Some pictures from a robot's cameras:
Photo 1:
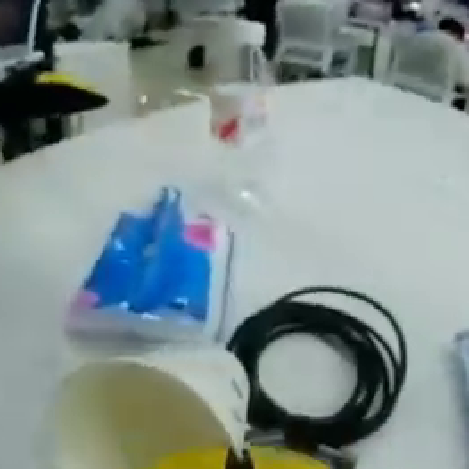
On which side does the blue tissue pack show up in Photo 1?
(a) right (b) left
b
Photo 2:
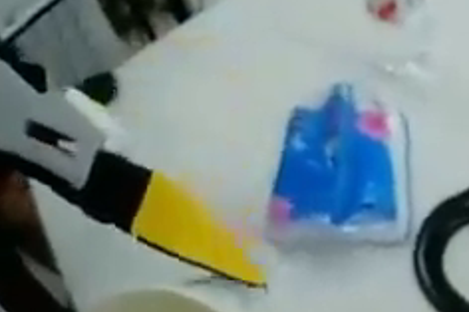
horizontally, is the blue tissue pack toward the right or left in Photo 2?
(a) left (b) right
b
